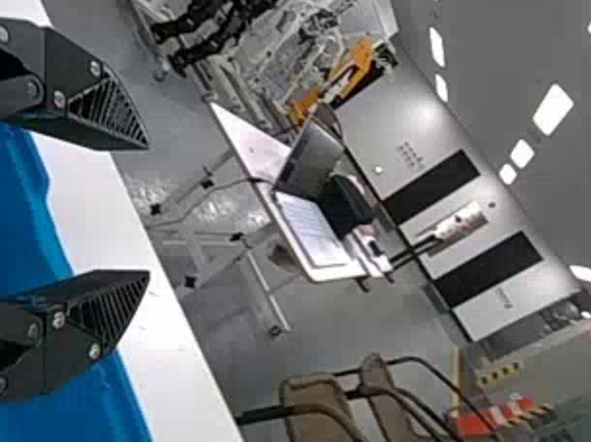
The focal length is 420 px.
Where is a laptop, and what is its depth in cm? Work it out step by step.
Position in the image: (316, 152)
Edges: (307, 121), (314, 264)
Size in pixels = √((314 − 307)² + (264 − 121)²) = 143 px
Real size ≈ 39.2 cm
Depth = focal length × real size / size in pixels = 420 × 39.2 / 143 = 115.1 cm
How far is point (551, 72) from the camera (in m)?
4.13
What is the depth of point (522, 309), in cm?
864.5
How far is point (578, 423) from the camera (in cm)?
841.6
